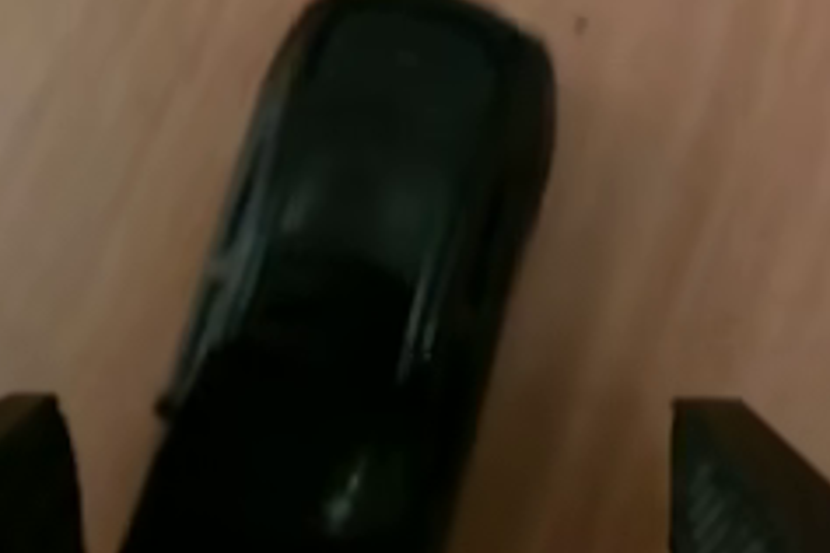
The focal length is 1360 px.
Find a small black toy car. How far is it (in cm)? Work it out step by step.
Pixel: (337, 355)
Edges: (191, 322), (482, 402)
Size in the image = √((482 - 191)² + (402 - 322)²) = 302 px
True size ≈ 2.7 cm
Distance = focal length × true size / size in the image = 1360 × 2.7 / 302 = 12.2 cm
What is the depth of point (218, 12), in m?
0.14
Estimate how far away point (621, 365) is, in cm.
13.7
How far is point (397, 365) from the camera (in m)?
0.12
